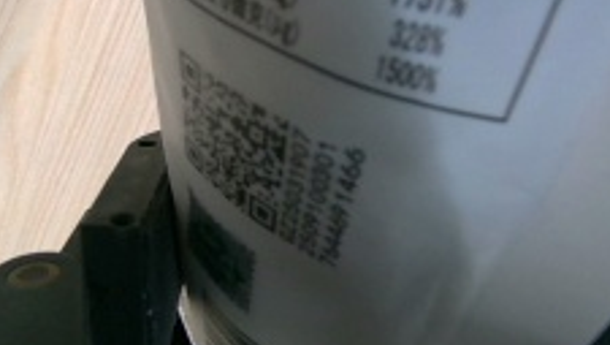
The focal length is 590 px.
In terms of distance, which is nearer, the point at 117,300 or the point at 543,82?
the point at 543,82

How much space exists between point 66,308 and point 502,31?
5.1 centimetres

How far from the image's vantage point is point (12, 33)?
201 millimetres

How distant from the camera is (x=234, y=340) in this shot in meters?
0.08

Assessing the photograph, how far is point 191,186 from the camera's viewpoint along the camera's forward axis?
72 mm

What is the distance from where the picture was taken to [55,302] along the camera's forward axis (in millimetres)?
63

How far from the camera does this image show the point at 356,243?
0.205 ft

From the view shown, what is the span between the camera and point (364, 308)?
0.225 feet

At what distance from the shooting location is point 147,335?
78 millimetres

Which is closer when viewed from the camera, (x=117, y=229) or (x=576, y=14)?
(x=576, y=14)

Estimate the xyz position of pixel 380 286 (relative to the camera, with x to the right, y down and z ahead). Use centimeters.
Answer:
(0.8, 1.2, 6.6)

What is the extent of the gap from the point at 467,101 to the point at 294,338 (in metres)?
0.04

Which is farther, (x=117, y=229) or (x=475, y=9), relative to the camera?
(x=117, y=229)

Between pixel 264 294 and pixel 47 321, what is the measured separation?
1.00 inches

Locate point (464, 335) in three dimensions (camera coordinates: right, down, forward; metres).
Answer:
(0.019, 0.019, 0.072)

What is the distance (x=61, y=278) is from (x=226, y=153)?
2.5cm

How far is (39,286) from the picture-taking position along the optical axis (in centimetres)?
6.5

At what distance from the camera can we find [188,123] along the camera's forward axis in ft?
0.21

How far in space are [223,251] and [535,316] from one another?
36 mm

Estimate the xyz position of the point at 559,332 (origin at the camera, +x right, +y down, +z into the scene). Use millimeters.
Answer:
(28, 18, 68)

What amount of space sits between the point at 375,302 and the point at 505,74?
0.03 m
